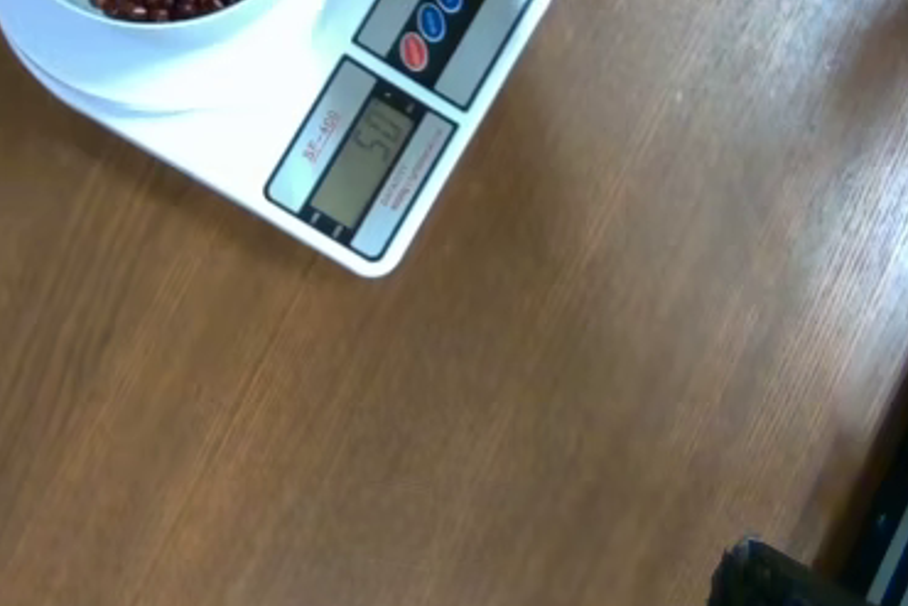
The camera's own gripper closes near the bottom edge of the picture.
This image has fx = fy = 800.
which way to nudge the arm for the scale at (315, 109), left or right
The answer is left.
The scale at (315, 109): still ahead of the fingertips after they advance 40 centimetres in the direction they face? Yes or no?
No.
